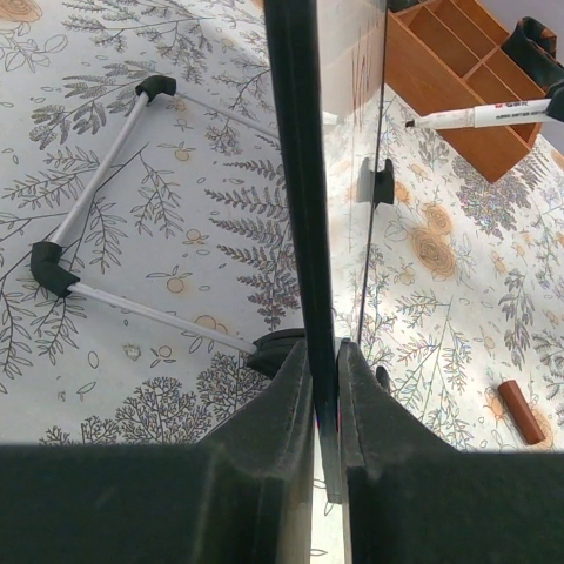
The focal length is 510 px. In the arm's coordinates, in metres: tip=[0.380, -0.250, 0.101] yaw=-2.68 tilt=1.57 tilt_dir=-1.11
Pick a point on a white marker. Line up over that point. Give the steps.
White marker: pixel (515, 112)
Where the gripper would land: (217, 454)
Offset right in the picture: about 0.077 m
Offset up in the picture: about 0.137 m
Picture right, in the arm's axes = (cos(yaw), sin(yaw)) = (cos(-2.68), sin(-2.68)) = (-0.895, -0.445)
Picture up, in the arm's axes = (-sin(yaw), cos(yaw)) = (0.445, -0.895)
Move = offset right * picture right + offset up * picture up = 0.077 * (-0.895, -0.445) + 0.137 * (0.445, -0.895) = (-0.008, -0.157) m
New position = tip + move = (0.380, -0.250) + (-0.008, -0.157) = (0.372, -0.407) m
Length of the move = sqrt((-0.008)^2 + (-0.157)^2) = 0.157 m
Lined up before the move (within 0.02 m)? 0.157 >= 0.02, so no
